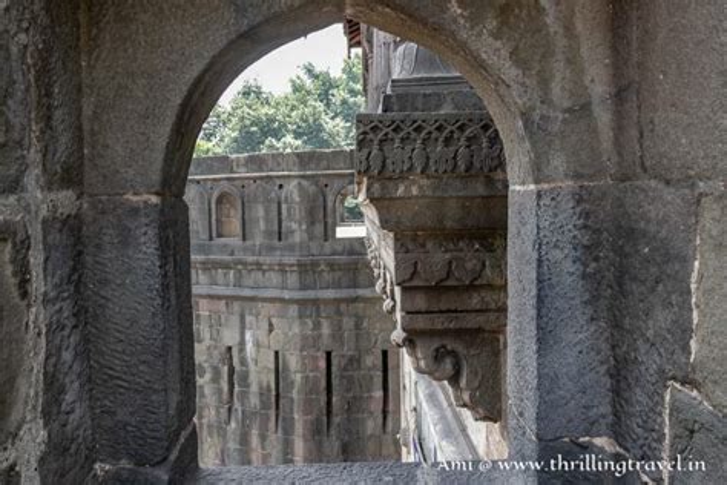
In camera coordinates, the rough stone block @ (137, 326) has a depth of 1.74 m.
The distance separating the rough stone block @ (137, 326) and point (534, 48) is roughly 0.90 m.
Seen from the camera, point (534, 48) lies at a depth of 1.72 m.
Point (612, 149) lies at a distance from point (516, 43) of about 0.27 m.
